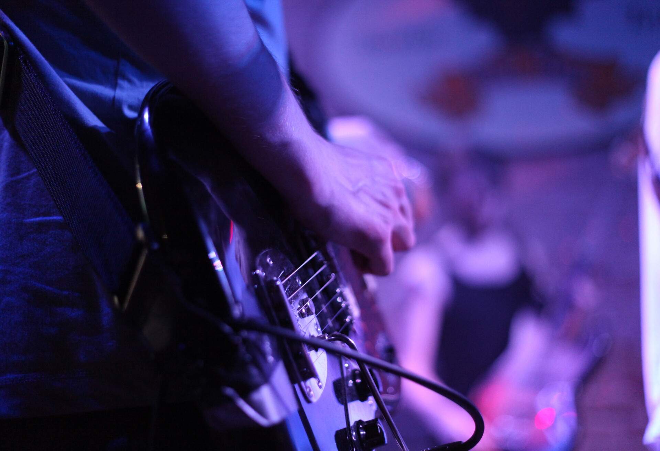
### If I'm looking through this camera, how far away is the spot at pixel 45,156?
404 millimeters

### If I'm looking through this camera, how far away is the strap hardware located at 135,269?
377 millimeters

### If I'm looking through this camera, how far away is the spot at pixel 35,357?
401 millimeters

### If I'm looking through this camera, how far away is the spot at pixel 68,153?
402 millimeters

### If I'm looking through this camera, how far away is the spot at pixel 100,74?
437 millimeters

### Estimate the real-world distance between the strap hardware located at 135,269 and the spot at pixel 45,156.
101 millimeters

